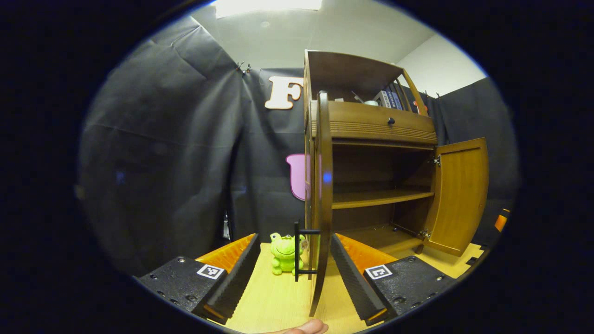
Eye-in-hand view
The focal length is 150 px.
> Of the spot at pixel [180, 235] and the spot at pixel [307, 279], which sits deeper in the scene? Tell me briefly.
The spot at pixel [307, 279], by depth.
> How far away from the viewer does the spot at pixel [271, 134] sit? Tell me briefly.
The depth is 31.5 inches.
> The spot at pixel [267, 267] or the spot at pixel [181, 113]: which one is nearer the camera? Tell me briefly.
The spot at pixel [181, 113].
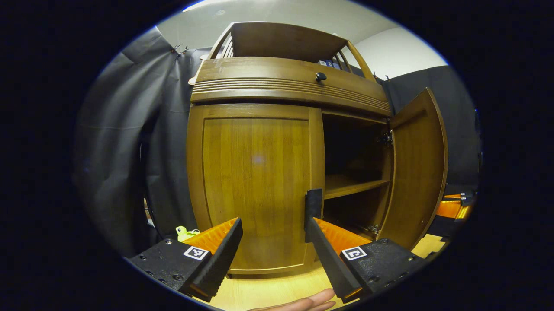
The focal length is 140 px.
> Of the small green toy at [186, 233] and the spot at pixel [241, 144], which sits deeper in the scene? Tell me briefly.
The small green toy at [186, 233], by depth.
> How far away from the viewer does the spot at pixel [239, 96] sit? Tell me briefly.
The depth is 9.1 inches.
> The spot at pixel [375, 168] or the spot at pixel [346, 239]: which one is nearer the camera? Tell me briefly.
The spot at pixel [346, 239].
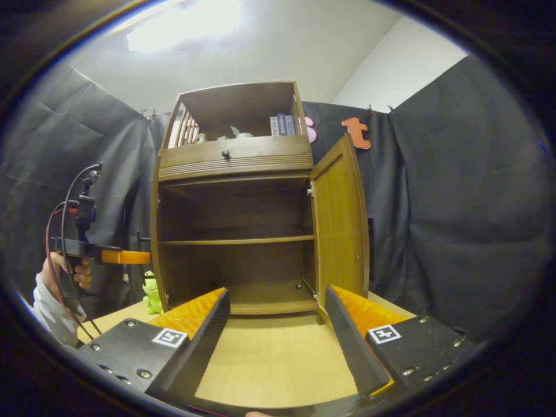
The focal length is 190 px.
> Of the spot at pixel [135, 191] and the spot at pixel [282, 77], which sits deeper in the scene? Tell me briefly.
The spot at pixel [282, 77], by depth.
> How far away from the viewer does the open shoe cabinet at [237, 231] sit? Tell me briefly.
The depth is 34.2 inches.
> The spot at pixel [326, 106] or the spot at pixel [289, 99]: which one is nearer the camera? Tell me briefly.
The spot at pixel [289, 99].
